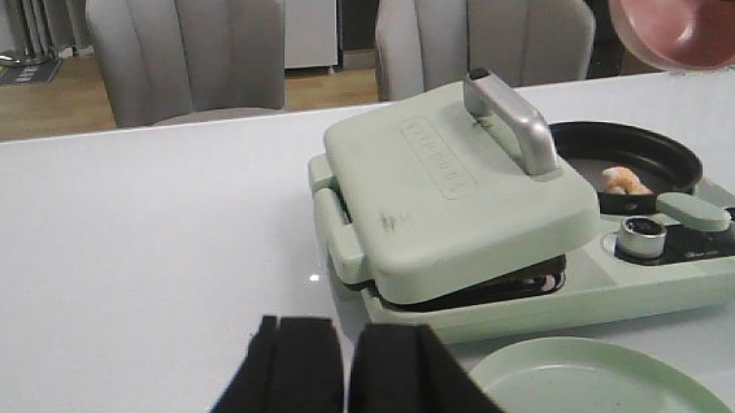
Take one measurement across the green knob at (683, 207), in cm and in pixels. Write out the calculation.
True size ≈ 5.6 cm
Endpoints: (659, 196), (727, 228)
Size in the image = √((727 - 659)² + (228 - 196)²) = 75 px
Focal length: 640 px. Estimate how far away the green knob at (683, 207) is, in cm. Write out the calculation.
Distance = focal length · true size / size in the image = 640 · 5.6 / 75 = 47.8 cm
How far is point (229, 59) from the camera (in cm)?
171.6
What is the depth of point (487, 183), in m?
0.47
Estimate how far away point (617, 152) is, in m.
0.66
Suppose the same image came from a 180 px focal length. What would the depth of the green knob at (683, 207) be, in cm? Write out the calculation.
Distance = focal length · true size / size in the image = 180 · 5.6 / 75 = 13.4 cm
